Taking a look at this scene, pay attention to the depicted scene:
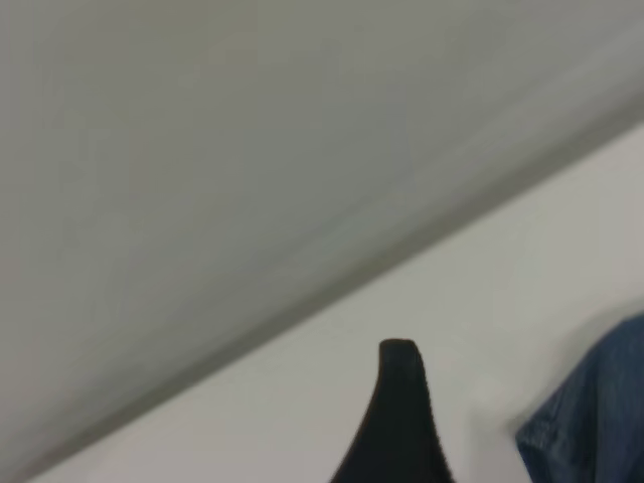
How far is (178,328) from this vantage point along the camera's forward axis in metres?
0.642

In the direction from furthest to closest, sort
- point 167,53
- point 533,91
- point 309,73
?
1. point 533,91
2. point 309,73
3. point 167,53

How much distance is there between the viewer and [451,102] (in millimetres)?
524

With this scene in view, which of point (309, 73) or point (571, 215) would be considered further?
point (571, 215)

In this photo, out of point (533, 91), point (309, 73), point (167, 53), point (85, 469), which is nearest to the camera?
point (167, 53)

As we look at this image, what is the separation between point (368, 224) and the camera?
0.627m

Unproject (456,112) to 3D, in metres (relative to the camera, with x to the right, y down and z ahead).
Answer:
(0.111, -0.119, 0.537)

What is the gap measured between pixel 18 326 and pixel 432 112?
1.302ft

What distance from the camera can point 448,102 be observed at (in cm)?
52.2

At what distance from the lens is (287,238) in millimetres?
590

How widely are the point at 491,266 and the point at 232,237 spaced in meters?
0.243

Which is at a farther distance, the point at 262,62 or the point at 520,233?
the point at 520,233

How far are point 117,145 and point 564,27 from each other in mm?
361

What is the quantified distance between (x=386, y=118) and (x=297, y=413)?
0.967 feet

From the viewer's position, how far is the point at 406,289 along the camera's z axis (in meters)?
0.605

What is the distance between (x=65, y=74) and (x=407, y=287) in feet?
1.207

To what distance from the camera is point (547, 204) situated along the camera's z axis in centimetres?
58.5

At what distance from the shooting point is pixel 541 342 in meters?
0.545

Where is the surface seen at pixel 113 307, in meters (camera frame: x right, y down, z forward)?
(-0.196, 0.054, 0.566)

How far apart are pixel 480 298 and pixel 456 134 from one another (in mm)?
154

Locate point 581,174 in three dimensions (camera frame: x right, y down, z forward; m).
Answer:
(0.237, -0.070, 0.584)

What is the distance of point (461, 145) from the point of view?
582 millimetres

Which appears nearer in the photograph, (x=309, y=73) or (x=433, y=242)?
(x=309, y=73)
